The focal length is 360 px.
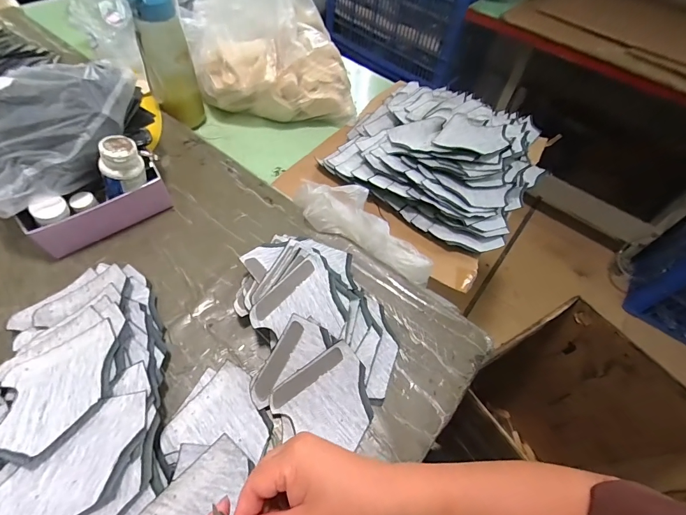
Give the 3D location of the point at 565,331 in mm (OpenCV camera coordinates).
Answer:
(445, 148, 717)

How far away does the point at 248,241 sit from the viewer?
0.505 meters

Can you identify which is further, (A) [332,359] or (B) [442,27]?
(B) [442,27]

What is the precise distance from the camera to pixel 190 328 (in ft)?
1.437

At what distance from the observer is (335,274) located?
44.2 centimetres

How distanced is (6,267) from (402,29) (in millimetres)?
1438

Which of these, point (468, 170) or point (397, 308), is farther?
point (468, 170)

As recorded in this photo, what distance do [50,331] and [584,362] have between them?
0.876 meters

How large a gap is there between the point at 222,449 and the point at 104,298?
228 millimetres

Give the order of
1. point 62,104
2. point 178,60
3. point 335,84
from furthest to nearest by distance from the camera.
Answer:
point 335,84 > point 178,60 > point 62,104

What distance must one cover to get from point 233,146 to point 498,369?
0.862m

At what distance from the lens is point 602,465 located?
2.625 feet

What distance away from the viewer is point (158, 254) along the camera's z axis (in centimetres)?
48.7

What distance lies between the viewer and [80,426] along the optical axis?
338mm

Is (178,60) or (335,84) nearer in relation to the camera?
(178,60)

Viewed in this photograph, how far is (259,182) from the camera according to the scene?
0.567 metres

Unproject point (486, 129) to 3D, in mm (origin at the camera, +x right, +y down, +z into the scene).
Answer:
(249, -223, 623)

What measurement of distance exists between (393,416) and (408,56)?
1.450 m

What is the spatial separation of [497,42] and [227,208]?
136.1cm

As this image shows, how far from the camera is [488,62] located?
143.5cm

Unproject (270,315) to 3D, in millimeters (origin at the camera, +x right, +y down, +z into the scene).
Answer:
(-82, 65, 405)

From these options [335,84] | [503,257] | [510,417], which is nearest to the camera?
[335,84]

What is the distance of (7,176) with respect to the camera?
40.9 centimetres
